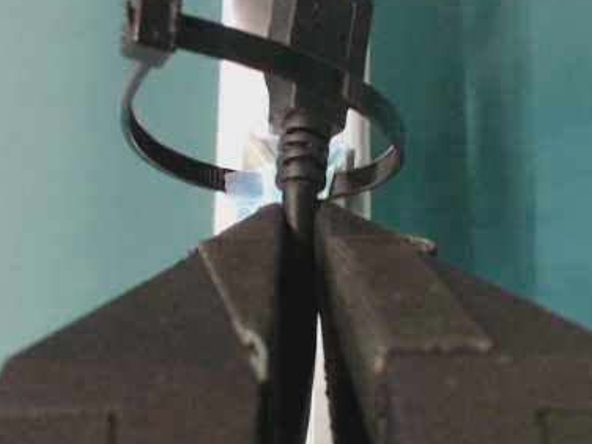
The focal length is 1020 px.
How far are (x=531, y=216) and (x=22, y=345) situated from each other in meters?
0.110

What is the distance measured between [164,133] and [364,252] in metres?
0.110

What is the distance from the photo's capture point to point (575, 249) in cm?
21.3

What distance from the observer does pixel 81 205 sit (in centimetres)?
22.1

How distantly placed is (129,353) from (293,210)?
41 millimetres

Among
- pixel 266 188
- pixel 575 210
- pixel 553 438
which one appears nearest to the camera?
pixel 553 438

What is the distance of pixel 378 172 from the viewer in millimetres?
168

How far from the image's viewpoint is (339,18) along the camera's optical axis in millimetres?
135

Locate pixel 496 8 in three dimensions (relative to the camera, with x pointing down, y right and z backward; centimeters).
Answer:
(-4.8, 4.5, -22.9)

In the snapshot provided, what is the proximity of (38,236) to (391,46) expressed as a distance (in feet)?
0.288

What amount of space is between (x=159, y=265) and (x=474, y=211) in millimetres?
67

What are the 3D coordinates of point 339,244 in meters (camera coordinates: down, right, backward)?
(0.003, 0.005, -0.124)

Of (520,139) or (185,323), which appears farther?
(520,139)

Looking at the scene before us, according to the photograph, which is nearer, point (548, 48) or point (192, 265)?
point (192, 265)

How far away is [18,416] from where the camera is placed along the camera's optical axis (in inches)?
3.26

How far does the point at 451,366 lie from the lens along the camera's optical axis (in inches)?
3.67

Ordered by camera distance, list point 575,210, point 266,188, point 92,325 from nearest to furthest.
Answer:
point 92,325
point 266,188
point 575,210

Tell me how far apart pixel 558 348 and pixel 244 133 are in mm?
100

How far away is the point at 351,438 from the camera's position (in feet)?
0.346

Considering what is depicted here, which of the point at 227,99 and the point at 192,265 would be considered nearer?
the point at 192,265

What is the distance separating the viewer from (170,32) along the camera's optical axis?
116 millimetres

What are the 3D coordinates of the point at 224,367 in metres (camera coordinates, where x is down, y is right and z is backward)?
(0.013, -0.006, -0.092)

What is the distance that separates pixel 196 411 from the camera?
0.084 m
